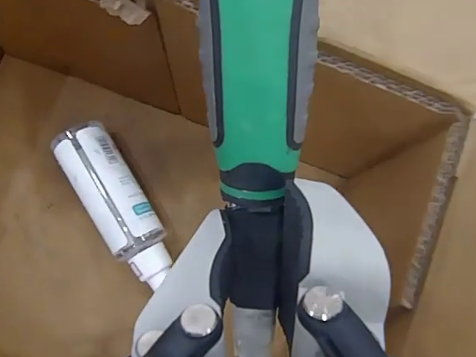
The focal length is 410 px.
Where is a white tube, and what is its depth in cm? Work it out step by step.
Position in the image: (105, 185)
Edge pixels: (92, 220), (142, 191)
Apparent span = sqrt((142 - 92)**2 + (220 - 191)**2) = 58 px
True span ~ 3.8 cm
Distance from the camera = focal length * true span / apparent span = 410 * 3.8 / 58 = 26.9 cm
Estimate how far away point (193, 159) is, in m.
0.316
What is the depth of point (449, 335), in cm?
16.2
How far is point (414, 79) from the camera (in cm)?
17.5
